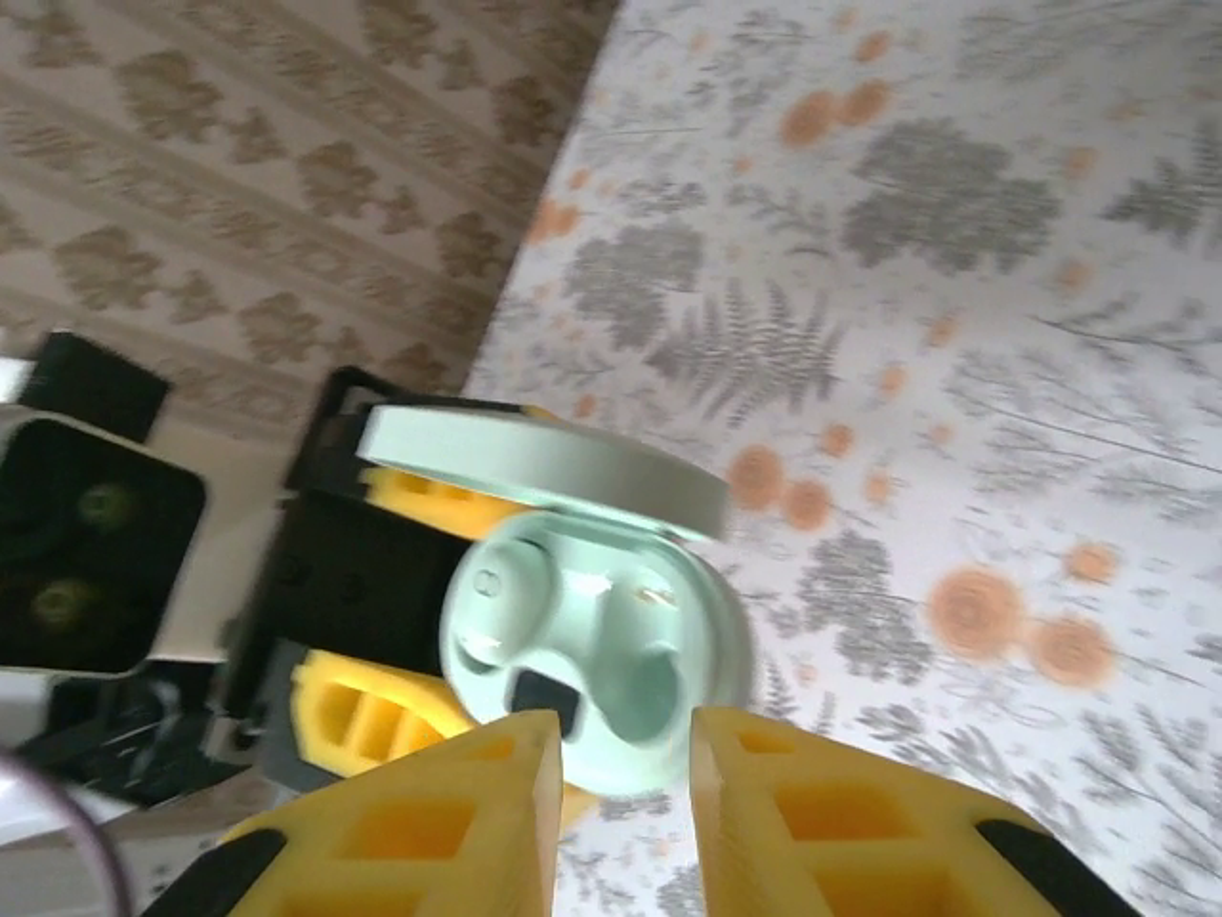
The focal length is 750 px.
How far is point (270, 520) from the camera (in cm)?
17.6
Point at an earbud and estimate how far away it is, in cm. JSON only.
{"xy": [499, 600], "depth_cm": 12.3}
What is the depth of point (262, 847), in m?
0.061
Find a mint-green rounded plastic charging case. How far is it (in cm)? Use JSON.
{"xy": [579, 612], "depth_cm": 12.0}
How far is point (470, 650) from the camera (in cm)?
12.5
